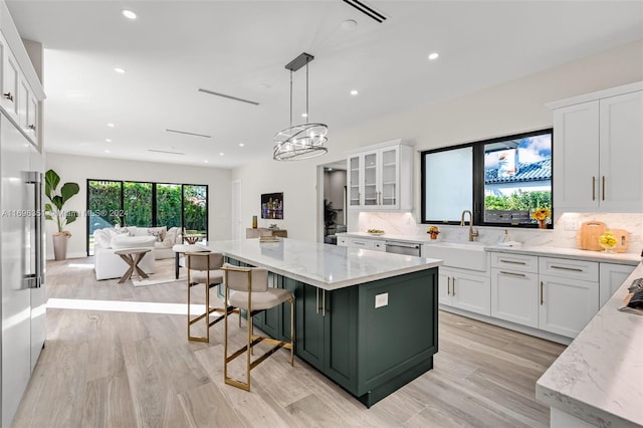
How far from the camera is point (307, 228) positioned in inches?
280

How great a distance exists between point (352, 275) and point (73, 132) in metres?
6.73

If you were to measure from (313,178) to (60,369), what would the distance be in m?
5.21

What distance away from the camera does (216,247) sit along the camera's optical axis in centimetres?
350

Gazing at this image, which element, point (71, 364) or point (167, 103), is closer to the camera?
point (71, 364)

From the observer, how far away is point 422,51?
300 cm

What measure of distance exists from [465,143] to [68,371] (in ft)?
16.3

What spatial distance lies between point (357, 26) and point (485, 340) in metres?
3.22

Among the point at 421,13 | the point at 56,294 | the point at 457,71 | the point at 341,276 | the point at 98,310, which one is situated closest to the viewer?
the point at 341,276

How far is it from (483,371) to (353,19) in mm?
3071

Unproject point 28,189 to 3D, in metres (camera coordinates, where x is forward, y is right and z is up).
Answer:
(2.27, -2.17, 0.18)

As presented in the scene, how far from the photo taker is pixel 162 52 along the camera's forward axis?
3.02m

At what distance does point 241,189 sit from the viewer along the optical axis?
34.2 ft

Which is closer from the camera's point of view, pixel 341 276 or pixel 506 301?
pixel 341 276

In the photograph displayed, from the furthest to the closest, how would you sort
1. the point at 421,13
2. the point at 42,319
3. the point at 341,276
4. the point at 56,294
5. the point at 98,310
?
the point at 56,294
the point at 98,310
the point at 42,319
the point at 421,13
the point at 341,276

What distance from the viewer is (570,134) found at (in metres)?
3.04

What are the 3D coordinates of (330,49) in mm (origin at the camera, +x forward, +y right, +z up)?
(2963, 82, 1587)

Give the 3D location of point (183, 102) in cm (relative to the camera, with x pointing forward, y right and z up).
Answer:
(440, -198, 159)

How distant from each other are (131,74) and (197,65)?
863 millimetres

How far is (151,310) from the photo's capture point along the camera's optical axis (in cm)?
405

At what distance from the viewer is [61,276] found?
19.8 ft

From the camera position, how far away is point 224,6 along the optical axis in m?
2.36

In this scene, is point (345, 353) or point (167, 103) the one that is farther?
point (167, 103)
